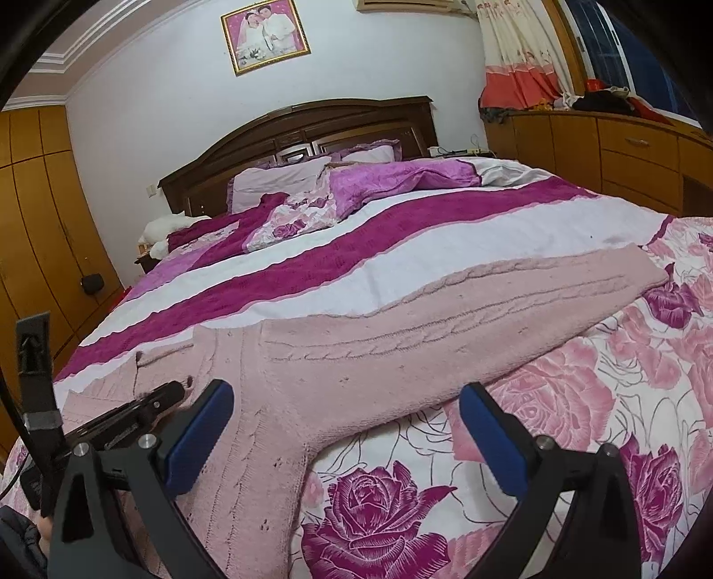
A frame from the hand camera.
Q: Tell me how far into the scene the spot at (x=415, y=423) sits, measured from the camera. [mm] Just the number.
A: 174
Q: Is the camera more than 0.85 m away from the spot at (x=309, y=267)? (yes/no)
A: no
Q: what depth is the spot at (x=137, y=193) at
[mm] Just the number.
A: 1641
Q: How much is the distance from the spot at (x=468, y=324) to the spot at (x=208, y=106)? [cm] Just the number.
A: 218.3
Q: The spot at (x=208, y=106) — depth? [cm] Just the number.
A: 141.7
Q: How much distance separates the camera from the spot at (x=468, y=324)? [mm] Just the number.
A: 207
